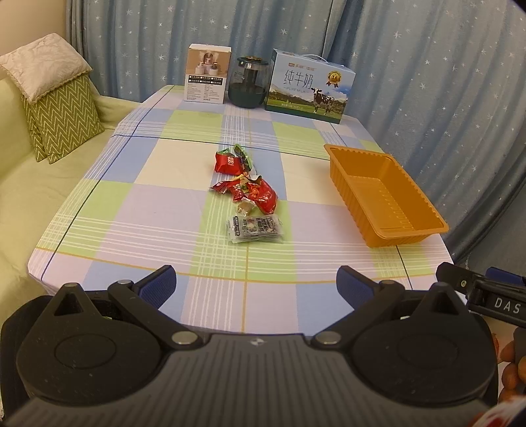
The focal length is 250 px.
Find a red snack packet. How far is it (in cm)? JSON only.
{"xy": [227, 163], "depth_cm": 47.2}
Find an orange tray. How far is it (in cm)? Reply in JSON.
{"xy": [391, 212], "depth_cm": 50.3}
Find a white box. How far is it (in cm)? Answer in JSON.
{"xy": [207, 61], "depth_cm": 65.3}
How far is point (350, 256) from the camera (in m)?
0.391
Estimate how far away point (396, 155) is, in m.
1.006
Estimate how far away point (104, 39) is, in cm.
95.4
